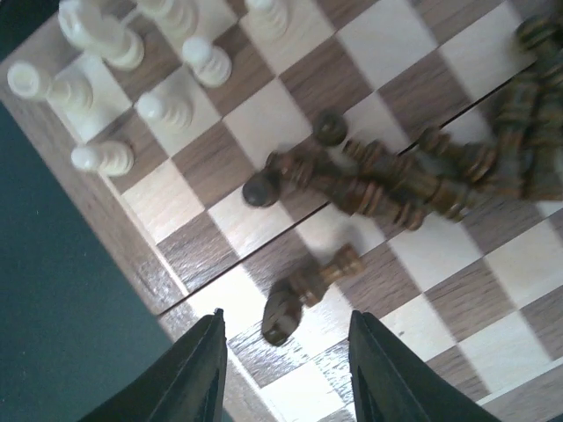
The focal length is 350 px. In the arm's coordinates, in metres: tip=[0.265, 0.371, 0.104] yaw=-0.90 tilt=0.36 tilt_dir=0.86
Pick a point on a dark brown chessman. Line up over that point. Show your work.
Dark brown chessman: pixel (305, 287)
Spot straight below the gripper: (295, 277)
Offset right in the image ≈ 0.004 m
Offset up in the image ≈ -0.005 m
Image right, in the arm's axes = (cos(yaw), sin(yaw)) = (cos(-0.90), sin(-0.90)) = (0.622, -0.783)
Image up, in the arm's axes = (-sin(yaw), cos(yaw)) = (0.783, 0.622)
Move = offset right · image right + offset up · image up = 0.004 · (0.622, -0.783) + (-0.005) · (0.783, 0.622) = (-0.001, -0.006) m
New position = tip + move = (0.265, 0.371) + (-0.001, -0.006) = (0.264, 0.365) m
Length of the move = √((-0.001)² + (-0.006)²) = 0.006 m
Lined up to begin with (within 0.02 m)? 0.006 < 0.02, so yes
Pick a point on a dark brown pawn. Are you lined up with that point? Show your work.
Dark brown pawn: pixel (473, 160)
Spot straight below the gripper: (295, 277)
Offset right in the image ≈ 0.069 m
Offset up in the image ≈ 0.049 m
Image right, in the arm's axes = (cos(yaw), sin(yaw)) = (cos(-0.90), sin(-0.90)) = (0.622, -0.783)
Image up, in the arm's axes = (-sin(yaw), cos(yaw)) = (0.783, 0.622)
Move = offset right · image right + offset up · image up = 0.069 · (0.622, -0.783) + 0.049 · (0.783, 0.622) = (0.081, -0.024) m
New position = tip + move = (0.265, 0.371) + (0.081, -0.024) = (0.346, 0.347) m
Length of the move = √(0.081² + (-0.024)²) = 0.084 m
Lined up (within 0.02 m)? 0.084 ≥ 0.02, so no
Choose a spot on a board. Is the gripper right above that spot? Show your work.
Board: pixel (468, 292)
Spot straight below the gripper: (295, 277)
Offset right in the image ≈ 0.078 m
Offset up in the image ≈ -0.010 m
Image right, in the arm's axes = (cos(yaw), sin(yaw)) = (cos(-0.90), sin(-0.90)) = (0.622, -0.783)
Image up, in the arm's axes = (-sin(yaw), cos(yaw)) = (0.783, 0.622)
Move = offset right · image right + offset up · image up = 0.078 · (0.622, -0.783) + (-0.010) · (0.783, 0.622) = (0.041, -0.067) m
New position = tip + move = (0.265, 0.371) + (0.041, -0.067) = (0.306, 0.304) m
Length of the move = √(0.041² + (-0.067)²) = 0.079 m
Lined up (within 0.02 m)? 0.079 ≥ 0.02, so no
